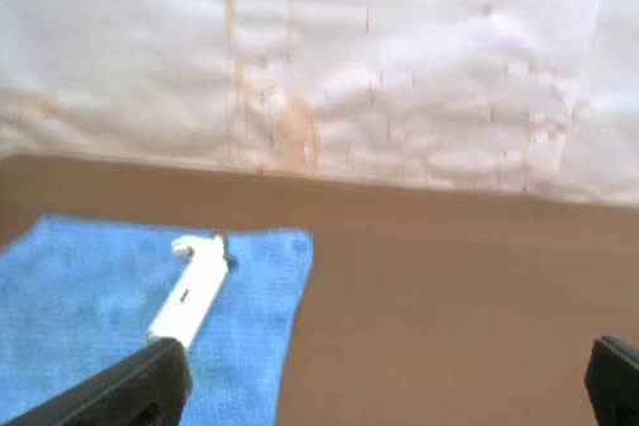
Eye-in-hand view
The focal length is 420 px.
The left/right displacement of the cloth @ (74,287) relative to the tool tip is 281 millimetres left.
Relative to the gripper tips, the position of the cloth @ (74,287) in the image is higher.
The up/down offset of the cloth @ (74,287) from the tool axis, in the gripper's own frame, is 149 millimetres down.
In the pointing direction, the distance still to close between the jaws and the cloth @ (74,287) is 206 millimetres.
